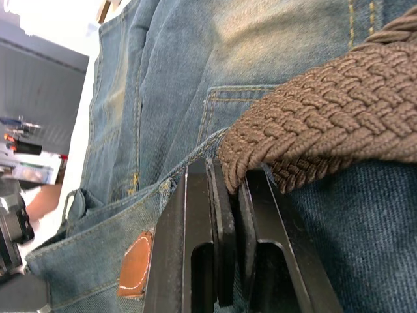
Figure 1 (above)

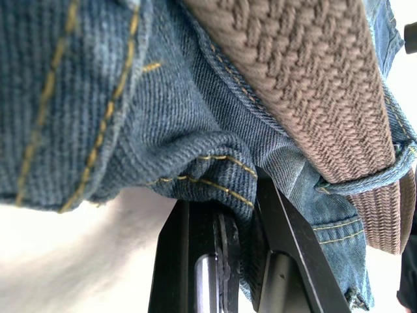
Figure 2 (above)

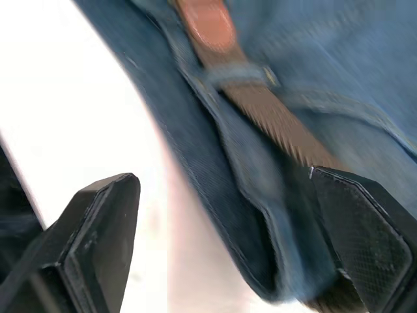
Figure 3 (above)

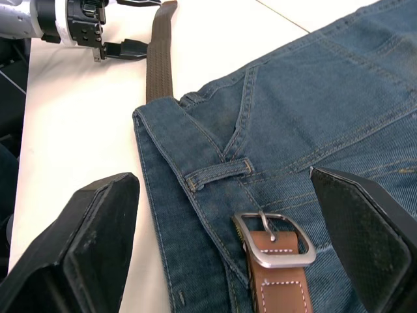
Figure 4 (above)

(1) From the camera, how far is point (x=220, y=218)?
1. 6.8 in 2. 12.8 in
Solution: 1
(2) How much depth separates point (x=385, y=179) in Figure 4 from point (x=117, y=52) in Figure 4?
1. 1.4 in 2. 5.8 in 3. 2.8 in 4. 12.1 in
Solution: 2
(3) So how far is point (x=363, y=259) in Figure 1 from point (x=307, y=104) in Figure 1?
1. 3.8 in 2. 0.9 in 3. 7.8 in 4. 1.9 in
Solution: 4
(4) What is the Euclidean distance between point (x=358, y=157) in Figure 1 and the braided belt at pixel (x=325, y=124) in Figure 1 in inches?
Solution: 0.4 in
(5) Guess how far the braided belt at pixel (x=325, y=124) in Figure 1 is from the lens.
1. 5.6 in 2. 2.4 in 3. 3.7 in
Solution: 2
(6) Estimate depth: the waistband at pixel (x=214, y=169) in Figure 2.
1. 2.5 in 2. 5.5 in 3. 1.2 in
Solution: 1
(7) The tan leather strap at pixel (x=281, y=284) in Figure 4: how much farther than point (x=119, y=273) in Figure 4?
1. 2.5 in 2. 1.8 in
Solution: 1
